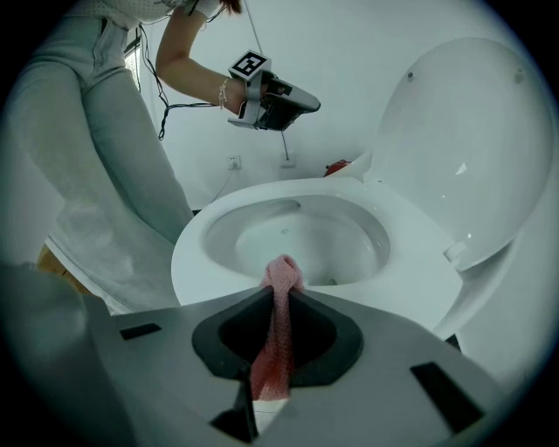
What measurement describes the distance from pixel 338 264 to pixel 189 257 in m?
0.35

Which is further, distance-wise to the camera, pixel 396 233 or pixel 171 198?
pixel 171 198

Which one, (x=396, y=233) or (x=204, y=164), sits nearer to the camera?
(x=396, y=233)

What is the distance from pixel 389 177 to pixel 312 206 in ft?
0.69

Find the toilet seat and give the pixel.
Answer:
(418, 285)

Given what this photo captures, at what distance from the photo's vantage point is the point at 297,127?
2.204 feet

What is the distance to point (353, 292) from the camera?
10.9 cm

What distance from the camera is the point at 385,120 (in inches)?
9.39

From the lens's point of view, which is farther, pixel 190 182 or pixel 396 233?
pixel 190 182

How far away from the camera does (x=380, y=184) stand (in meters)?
0.27

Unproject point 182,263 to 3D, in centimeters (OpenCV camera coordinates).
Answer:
(-12.0, 5.0, 14.0)

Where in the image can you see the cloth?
(279,273)

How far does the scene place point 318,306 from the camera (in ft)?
0.23

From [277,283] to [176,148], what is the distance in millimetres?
1071

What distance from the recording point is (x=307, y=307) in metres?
0.07

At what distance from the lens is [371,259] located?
24.5 centimetres

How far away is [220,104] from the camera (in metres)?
0.21

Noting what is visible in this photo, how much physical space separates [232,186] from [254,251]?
686 mm

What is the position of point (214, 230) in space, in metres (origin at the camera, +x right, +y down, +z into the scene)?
(-0.120, 0.015, 0.231)
